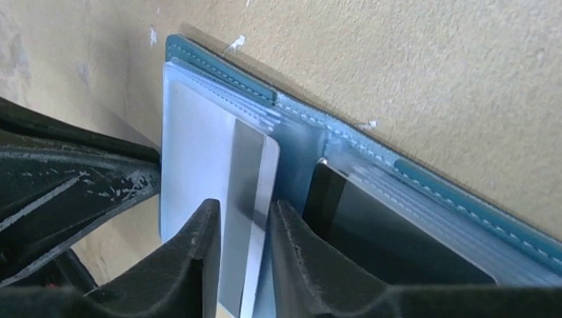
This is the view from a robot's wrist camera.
the dark card near (384, 226) distance from lens:
119mm
d(the dark card near (384, 226), the spot at pixel (229, 224)):
62mm
camera depth of the spot at pixel (258, 120):
140mm
distance between the spot at pixel (290, 41) and the spot at pixel (98, 45):
135mm
depth of the spot at pixel (98, 45):
229mm
